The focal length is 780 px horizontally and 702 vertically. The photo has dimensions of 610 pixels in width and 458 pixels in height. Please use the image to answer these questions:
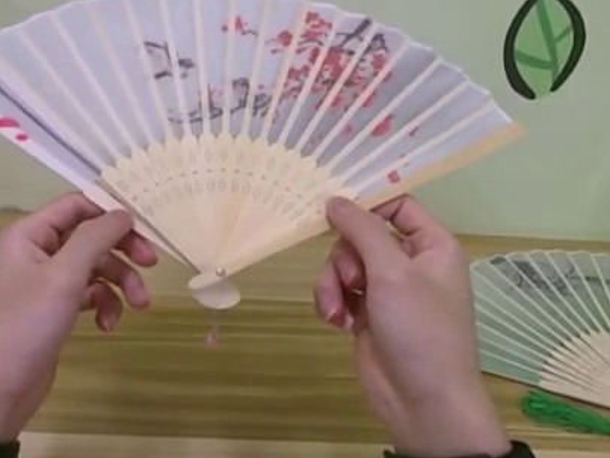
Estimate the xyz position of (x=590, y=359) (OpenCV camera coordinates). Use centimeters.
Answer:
(21.9, 10.8, 65.9)

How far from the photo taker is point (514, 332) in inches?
26.40

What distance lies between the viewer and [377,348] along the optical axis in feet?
1.269

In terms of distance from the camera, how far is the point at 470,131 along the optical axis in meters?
0.446

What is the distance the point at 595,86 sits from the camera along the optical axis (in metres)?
0.646

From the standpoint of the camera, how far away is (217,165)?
0.421 meters

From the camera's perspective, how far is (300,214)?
0.417 meters

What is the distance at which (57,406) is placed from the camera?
552mm

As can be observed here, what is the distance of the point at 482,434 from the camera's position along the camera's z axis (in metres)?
0.369

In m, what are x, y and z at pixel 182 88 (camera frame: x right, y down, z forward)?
(-0.069, -0.087, 0.428)

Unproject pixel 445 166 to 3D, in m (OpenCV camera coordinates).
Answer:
(0.076, -0.040, 0.437)

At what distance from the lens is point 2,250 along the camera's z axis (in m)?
0.386
